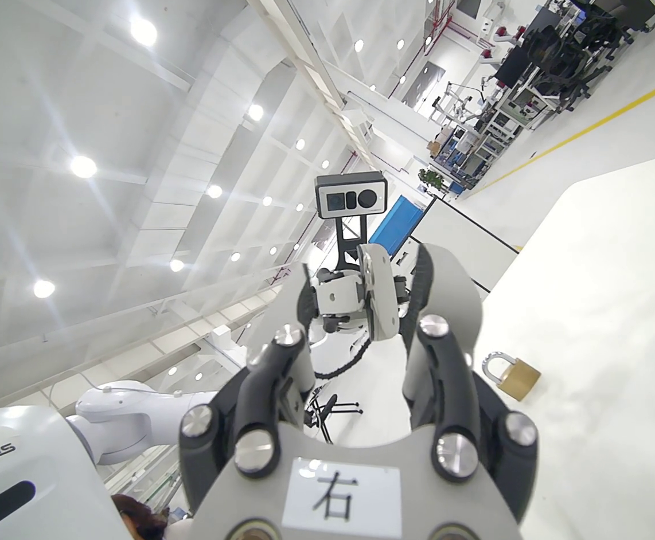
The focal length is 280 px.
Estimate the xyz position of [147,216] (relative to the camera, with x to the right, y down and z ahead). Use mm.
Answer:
(-2225, -666, 3444)

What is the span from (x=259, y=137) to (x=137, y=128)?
1781 mm

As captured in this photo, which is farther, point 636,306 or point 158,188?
point 158,188

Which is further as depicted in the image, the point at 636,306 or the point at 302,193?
the point at 302,193

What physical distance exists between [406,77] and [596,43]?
3.645m

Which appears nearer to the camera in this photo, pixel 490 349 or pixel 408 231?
pixel 490 349

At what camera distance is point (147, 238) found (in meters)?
3.652

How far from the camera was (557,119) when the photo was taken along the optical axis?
3.459 m

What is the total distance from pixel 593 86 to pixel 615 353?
4.650 metres

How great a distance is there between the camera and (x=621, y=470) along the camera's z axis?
6.46 inches

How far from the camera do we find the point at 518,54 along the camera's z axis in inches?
137.51

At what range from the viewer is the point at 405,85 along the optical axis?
582.7 cm

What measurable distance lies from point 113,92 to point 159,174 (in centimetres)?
95.8

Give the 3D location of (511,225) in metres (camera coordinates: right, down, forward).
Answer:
(1.964, -0.484, 2.728)

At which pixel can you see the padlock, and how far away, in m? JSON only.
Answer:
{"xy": [515, 376], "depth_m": 0.310}

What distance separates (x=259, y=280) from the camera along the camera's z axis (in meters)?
6.651

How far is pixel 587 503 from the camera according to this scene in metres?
0.174

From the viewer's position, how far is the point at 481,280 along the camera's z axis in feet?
6.370
